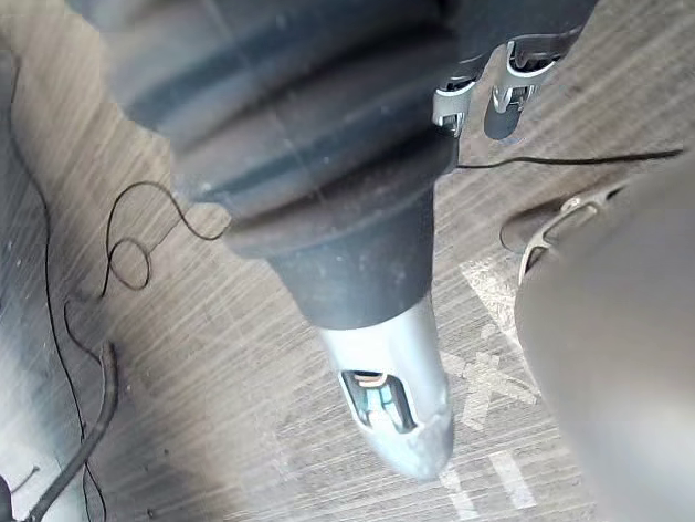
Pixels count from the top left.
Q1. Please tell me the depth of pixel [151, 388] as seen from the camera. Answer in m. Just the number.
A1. 0.980

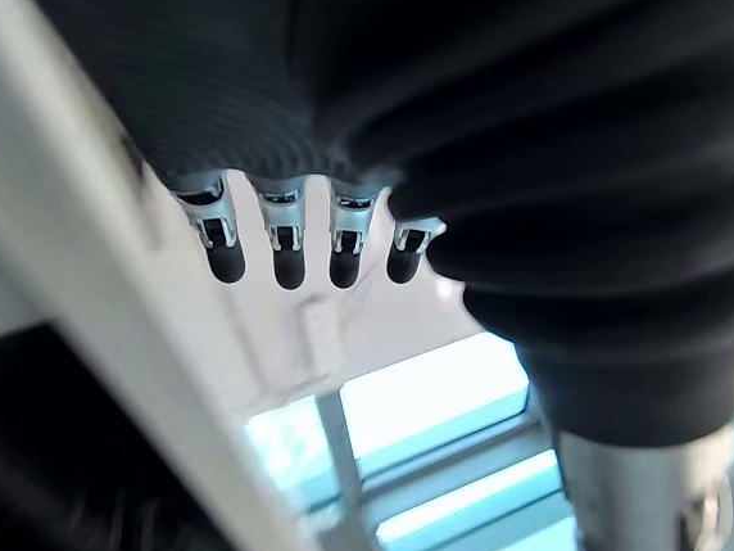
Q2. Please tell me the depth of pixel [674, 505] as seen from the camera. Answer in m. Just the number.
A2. 0.138

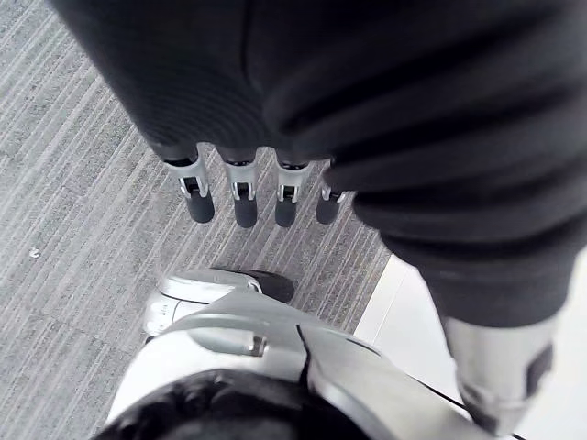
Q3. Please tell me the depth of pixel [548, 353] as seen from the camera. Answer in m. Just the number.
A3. 0.076

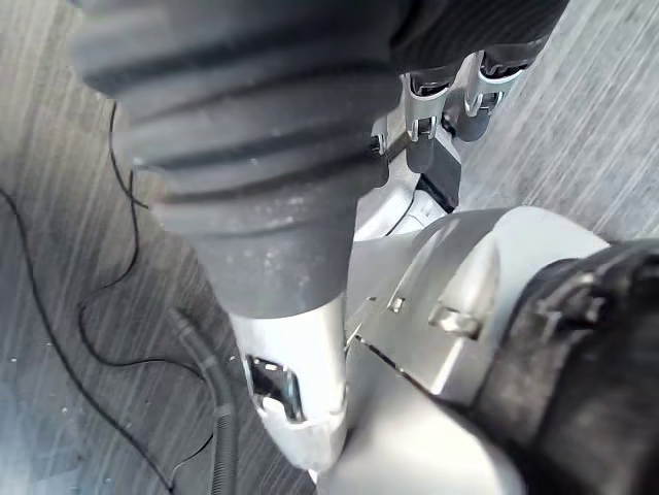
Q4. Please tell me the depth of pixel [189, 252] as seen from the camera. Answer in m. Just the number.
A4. 0.723

